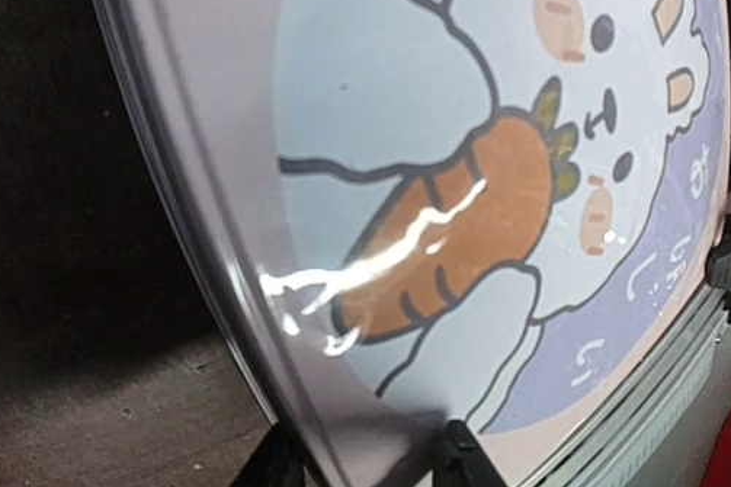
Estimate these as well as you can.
the lid axial distance ahead of gripper - 11 mm
claw alignment to the lid - Right: 9 mm, up: 75 mm
